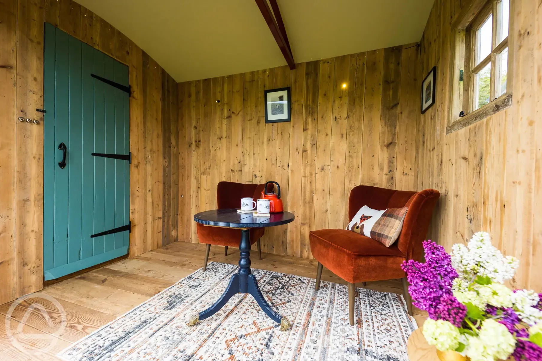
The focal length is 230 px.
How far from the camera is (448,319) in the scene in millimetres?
544

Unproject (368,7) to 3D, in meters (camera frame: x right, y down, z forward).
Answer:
(0.86, -1.53, 2.02)

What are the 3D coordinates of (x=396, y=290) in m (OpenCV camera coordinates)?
(1.08, 0.94, 1.98)

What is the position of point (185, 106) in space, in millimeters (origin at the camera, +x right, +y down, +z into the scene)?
(-1271, -1101, 3368)

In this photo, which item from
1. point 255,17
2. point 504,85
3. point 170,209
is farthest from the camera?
point 170,209

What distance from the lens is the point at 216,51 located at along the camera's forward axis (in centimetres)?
272

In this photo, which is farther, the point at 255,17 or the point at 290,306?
the point at 255,17

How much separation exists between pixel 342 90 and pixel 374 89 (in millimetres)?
335

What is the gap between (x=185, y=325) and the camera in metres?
1.44

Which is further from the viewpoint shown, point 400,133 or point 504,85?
point 400,133

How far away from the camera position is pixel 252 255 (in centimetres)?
282

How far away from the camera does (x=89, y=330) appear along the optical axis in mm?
1381

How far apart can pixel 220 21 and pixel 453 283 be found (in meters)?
2.73

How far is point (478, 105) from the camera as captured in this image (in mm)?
1393

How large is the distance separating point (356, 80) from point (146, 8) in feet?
7.51

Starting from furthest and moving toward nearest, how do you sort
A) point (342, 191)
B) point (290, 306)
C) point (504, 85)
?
1. point (342, 191)
2. point (290, 306)
3. point (504, 85)

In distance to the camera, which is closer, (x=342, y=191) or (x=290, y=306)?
(x=290, y=306)

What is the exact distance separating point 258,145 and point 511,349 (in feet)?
8.90

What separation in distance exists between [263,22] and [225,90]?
42.6 inches

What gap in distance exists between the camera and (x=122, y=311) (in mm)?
1586

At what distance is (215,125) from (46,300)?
2.43 metres

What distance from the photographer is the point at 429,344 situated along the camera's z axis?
1.99 feet

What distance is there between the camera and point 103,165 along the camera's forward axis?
2.40 m
